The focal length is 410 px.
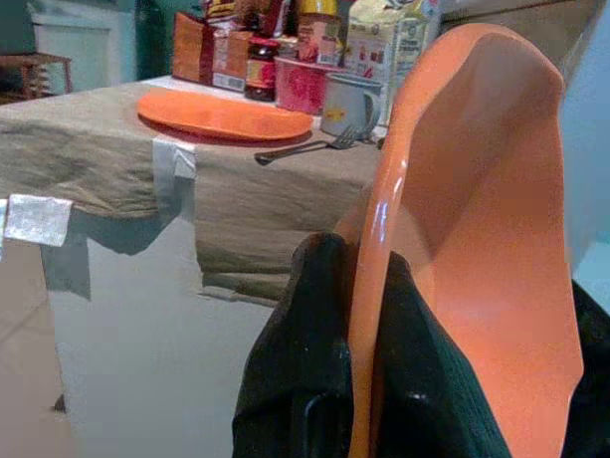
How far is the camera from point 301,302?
0.226ft

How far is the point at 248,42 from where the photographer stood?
0.76m

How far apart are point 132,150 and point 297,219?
187 mm

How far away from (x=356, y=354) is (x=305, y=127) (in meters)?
0.48

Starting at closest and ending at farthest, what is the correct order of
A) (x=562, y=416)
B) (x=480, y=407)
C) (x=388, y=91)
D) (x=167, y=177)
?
(x=480, y=407), (x=562, y=416), (x=167, y=177), (x=388, y=91)

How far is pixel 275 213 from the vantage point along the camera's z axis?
0.44 m

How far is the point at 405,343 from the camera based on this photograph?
6.2cm

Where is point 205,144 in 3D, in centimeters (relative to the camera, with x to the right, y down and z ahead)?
(-10.6, -9.0, 43.5)

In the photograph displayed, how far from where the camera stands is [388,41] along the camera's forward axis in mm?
656

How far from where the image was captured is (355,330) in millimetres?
66

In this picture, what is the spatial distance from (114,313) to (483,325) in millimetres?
500

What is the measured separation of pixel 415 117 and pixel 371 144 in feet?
1.62

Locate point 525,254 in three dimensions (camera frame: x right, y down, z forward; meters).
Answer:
(0.111, 0.013, 0.199)

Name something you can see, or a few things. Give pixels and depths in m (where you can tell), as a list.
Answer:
- cloth-covered table [111, 160]: 0.431 m
- flat orange plate [216, 116]

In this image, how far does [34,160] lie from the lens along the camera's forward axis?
0.44 meters

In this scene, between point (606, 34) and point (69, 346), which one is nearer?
point (606, 34)

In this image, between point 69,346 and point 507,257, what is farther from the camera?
point 69,346

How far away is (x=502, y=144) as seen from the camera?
17.3cm
